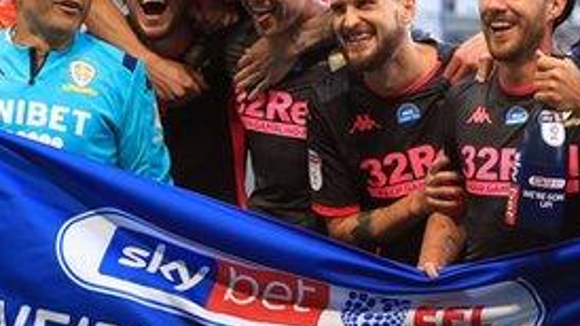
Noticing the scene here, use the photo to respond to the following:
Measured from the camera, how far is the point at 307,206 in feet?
18.2

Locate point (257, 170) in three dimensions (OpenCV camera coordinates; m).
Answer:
(-0.10, 0.02, 5.65)

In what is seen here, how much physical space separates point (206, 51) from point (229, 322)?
1.22 meters

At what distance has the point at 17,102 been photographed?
5098 millimetres

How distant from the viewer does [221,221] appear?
4.90 metres

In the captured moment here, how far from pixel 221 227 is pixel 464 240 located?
659mm

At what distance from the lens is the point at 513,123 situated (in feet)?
15.9

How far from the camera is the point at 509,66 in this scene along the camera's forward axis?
16.0 ft

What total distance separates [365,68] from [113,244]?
2.81ft

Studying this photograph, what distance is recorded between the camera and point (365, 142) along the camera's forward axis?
5270 mm

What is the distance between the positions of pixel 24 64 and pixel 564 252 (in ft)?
5.16

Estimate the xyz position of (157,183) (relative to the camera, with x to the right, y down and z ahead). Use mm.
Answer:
(-353, 54, 4945)

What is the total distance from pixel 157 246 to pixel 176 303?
16cm

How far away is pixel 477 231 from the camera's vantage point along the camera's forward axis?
194 inches

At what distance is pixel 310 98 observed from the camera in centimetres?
539

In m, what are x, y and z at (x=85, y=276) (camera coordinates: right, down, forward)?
(-0.54, 0.30, 4.91)

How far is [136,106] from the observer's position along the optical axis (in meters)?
5.15

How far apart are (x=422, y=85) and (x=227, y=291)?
2.78 ft
